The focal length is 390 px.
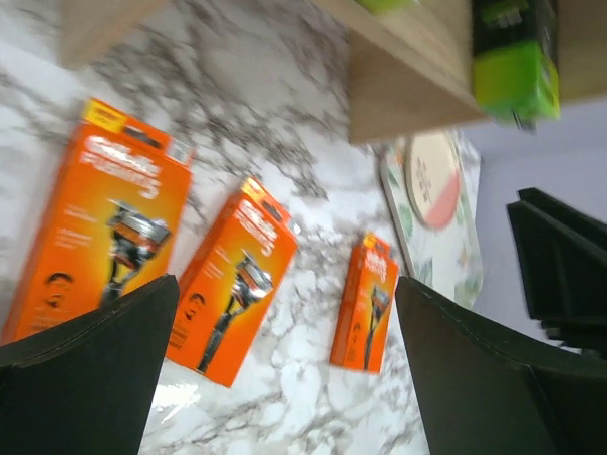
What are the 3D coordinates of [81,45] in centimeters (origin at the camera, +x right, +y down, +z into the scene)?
(-15.7, -12.9, 27.8)

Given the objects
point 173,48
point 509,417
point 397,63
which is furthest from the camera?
point 397,63

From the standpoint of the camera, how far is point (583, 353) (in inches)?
10.17

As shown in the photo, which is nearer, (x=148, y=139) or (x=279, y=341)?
(x=148, y=139)

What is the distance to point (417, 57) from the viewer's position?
29.6 centimetres

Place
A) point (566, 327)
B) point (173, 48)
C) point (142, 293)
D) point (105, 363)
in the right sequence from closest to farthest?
point (105, 363) < point (142, 293) < point (566, 327) < point (173, 48)

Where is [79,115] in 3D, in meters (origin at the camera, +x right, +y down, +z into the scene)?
(-0.182, -0.091, 0.318)

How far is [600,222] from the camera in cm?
26.8

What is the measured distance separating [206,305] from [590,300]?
12.06 inches

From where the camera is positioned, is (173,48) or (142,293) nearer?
(142,293)

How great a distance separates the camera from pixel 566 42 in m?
0.407

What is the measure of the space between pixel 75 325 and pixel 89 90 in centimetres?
29.3

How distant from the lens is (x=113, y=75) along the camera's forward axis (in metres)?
0.339

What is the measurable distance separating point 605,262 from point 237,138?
13.63 inches

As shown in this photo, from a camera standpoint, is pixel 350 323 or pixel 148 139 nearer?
pixel 148 139

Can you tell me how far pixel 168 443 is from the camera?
1.208 ft

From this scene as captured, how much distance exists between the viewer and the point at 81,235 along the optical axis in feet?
0.971

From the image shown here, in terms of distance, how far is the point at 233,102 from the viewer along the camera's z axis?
17.04 inches

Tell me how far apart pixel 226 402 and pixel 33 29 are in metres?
0.380

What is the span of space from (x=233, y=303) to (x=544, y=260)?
10.87 inches

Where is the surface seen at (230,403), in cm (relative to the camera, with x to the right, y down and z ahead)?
(-8.0, 19.2, 42.2)

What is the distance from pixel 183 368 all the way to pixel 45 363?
1.104ft

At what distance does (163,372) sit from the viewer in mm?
366
